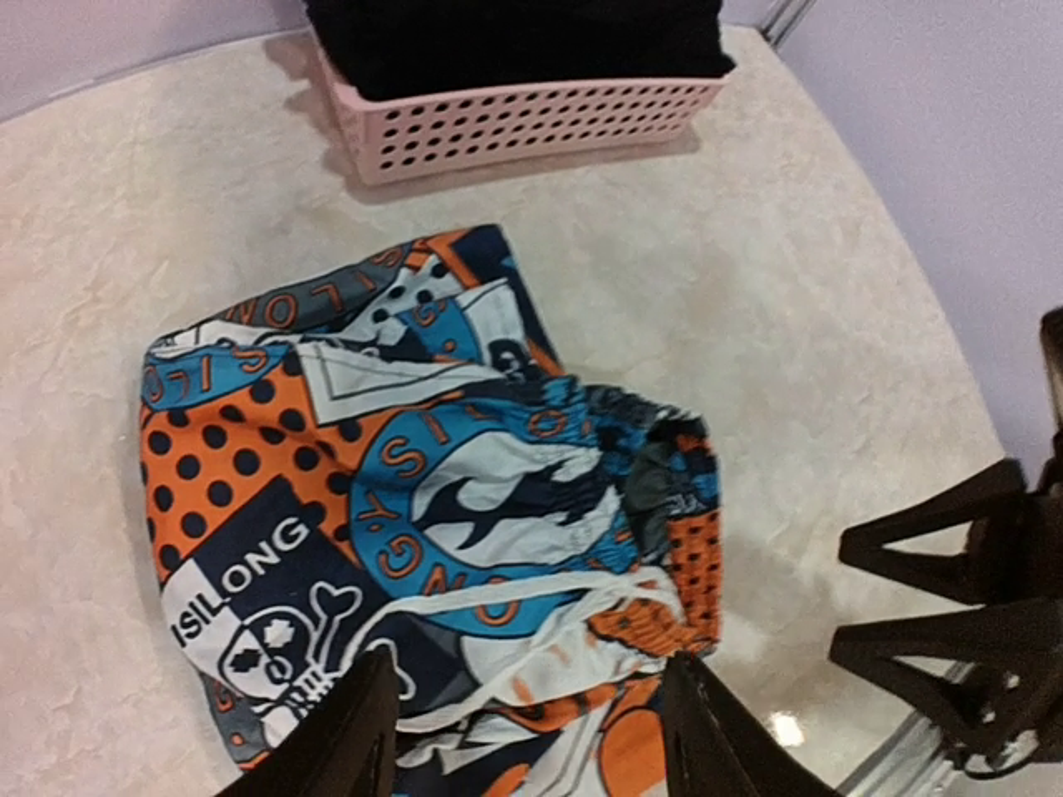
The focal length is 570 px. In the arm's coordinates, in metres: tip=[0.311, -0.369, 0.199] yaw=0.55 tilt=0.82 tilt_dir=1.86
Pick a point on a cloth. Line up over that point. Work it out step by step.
Cloth: at (382, 469)
Spot straight below the gripper: (442, 628)
Offset right in the picture ≈ -0.026 m
Offset up in the picture ≈ 0.068 m
Picture right, in the arm's axes = (cos(yaw), sin(yaw)) = (cos(0.55), sin(0.55)) = (0.853, 0.523)
Picture up, in the arm's axes = (-sin(yaw), cos(yaw)) = (-0.523, 0.853)
Move = offset right × picture right + offset up × picture up = -0.026 × (0.853, 0.523) + 0.068 × (-0.523, 0.853) = (-0.058, 0.044) m
Target = tip + move = (0.311, -0.369) + (-0.058, 0.044) = (0.253, -0.325) m
Distance to move = √((-0.058)² + 0.044²) = 0.073 m
Lined up before the move (within 0.02 m)? 0.073 ≥ 0.02, so no
